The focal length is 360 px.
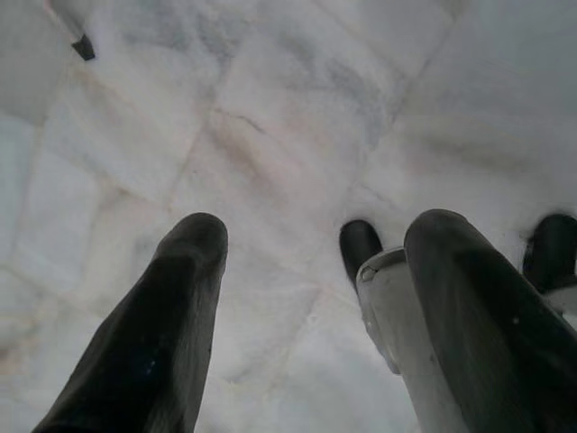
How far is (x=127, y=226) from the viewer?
0.636 metres

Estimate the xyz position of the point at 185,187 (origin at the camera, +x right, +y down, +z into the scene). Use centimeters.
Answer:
(-17.6, -5.2, 61.6)

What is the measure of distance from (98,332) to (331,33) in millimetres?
588

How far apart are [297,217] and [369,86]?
0.786 feet

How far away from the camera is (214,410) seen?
67.0cm

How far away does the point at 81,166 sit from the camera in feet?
2.057

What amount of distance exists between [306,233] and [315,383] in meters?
0.276

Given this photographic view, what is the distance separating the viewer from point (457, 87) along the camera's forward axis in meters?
0.563

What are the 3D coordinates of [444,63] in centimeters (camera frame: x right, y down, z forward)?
(24.4, -24.1, 55.9)

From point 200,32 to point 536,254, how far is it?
64.4cm

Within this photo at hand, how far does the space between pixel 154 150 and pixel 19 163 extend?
0.253m

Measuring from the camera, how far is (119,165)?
2.037ft

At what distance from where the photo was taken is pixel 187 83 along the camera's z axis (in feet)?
1.941

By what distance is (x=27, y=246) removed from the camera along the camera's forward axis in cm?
65.8

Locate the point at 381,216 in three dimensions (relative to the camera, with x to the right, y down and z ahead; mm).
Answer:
(153, -3, 594)

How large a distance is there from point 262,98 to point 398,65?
220 mm

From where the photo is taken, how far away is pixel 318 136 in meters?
0.586

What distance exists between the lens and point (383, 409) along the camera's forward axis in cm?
66.4
